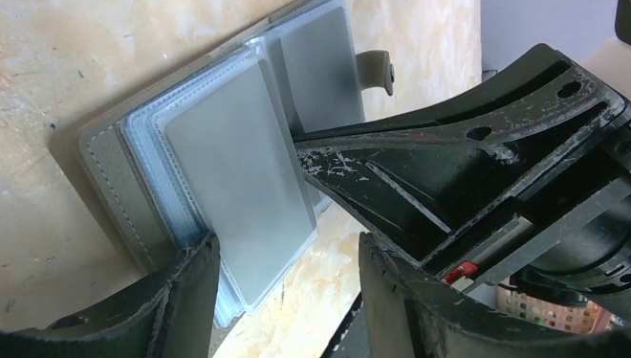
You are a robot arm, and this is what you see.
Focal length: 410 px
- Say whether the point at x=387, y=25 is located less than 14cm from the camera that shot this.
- nope
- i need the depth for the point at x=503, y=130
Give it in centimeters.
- about 16cm
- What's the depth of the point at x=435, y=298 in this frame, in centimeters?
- about 9cm
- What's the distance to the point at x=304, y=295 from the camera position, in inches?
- about 9in
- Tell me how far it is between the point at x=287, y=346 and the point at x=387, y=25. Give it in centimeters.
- about 21cm
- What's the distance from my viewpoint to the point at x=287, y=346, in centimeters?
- about 22cm
